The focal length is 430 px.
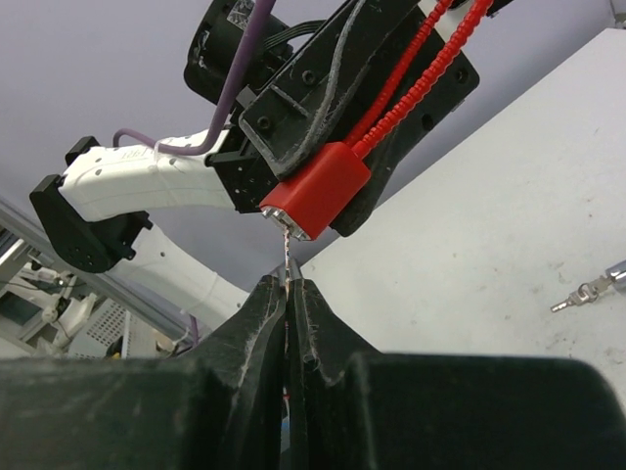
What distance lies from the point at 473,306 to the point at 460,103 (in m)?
0.41

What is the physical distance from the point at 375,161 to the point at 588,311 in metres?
0.43

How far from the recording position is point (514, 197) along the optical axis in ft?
2.11

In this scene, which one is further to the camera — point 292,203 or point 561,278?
point 561,278

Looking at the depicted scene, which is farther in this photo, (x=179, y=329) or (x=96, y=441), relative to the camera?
(x=179, y=329)

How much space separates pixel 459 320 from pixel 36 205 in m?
0.51

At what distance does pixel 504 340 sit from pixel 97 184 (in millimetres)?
477

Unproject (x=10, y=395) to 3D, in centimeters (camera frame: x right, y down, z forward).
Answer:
(-2.3, 1.2, 3.1)

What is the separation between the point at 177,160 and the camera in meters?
0.36

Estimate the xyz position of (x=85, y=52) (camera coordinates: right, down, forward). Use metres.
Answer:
(-0.350, -0.280, 0.631)

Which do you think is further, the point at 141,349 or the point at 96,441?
the point at 141,349

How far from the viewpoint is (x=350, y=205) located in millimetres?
152

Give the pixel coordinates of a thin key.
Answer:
(286, 258)

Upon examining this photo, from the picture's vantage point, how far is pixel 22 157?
686 mm

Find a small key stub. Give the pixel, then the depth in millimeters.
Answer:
(580, 294), 486 millimeters

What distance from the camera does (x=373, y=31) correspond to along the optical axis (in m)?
0.19

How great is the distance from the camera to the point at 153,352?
941 millimetres

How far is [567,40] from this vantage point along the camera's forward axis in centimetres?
79.6

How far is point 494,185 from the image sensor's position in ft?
2.25
